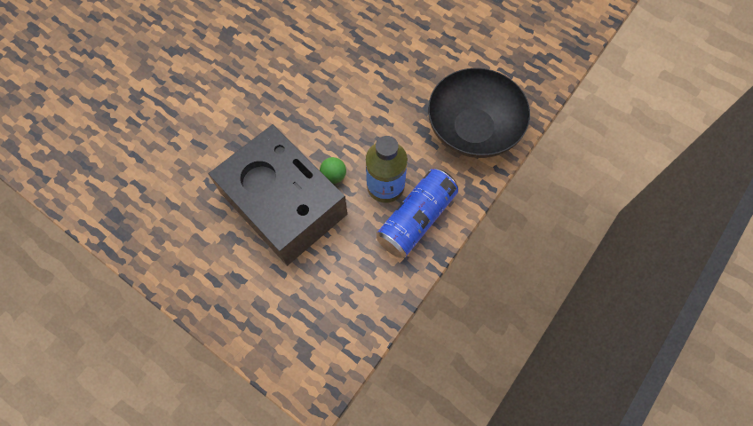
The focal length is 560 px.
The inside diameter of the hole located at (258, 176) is 5 cm.
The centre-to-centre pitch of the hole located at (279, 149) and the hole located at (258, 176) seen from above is 5 cm.
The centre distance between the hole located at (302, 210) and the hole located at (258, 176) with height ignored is 8 cm.
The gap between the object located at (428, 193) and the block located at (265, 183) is 6 cm.
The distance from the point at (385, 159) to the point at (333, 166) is 11 cm.
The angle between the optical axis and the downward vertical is 22°.
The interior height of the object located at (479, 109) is 5 cm.
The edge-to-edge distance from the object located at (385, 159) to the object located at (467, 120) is 7 cm.
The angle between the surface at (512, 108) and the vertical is 49°.
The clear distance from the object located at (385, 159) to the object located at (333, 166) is 3 cm.
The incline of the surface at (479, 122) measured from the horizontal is 0°.
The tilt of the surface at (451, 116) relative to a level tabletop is 24°.
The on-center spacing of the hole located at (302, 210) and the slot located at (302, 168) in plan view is 6 cm.
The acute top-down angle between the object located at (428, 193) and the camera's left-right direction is 51°.
